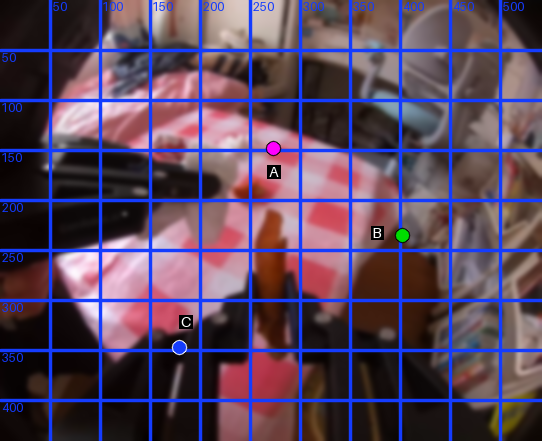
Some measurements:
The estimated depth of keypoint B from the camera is 82.3 centimeters.
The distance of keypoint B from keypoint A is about 77.0 centimeters.
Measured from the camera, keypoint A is 38.4 centimeters away.
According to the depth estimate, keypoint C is 6.5 centimeters from the camera.
